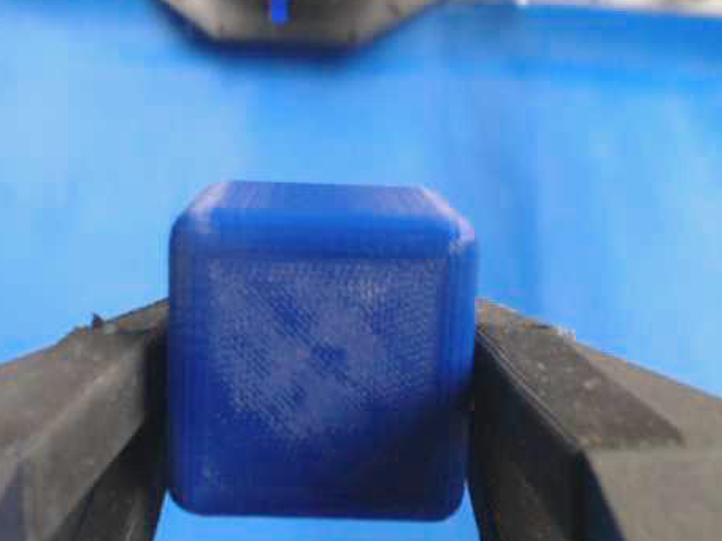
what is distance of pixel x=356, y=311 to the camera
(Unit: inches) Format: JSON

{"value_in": 5}

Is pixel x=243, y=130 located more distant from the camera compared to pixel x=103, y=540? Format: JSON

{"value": true}

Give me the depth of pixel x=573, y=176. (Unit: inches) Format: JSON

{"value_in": 22}

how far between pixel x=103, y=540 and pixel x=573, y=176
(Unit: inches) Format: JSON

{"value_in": 18}

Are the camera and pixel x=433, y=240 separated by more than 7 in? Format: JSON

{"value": false}

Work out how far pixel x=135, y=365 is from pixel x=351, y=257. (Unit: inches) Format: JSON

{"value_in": 1}

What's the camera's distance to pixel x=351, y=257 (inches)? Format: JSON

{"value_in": 5}

